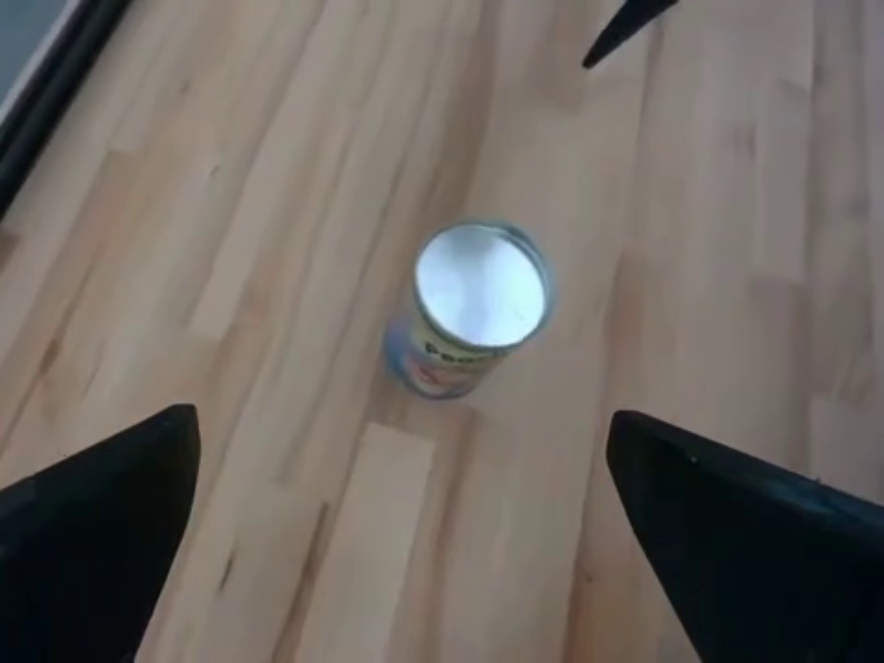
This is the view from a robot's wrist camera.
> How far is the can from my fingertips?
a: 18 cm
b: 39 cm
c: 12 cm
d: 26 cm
a
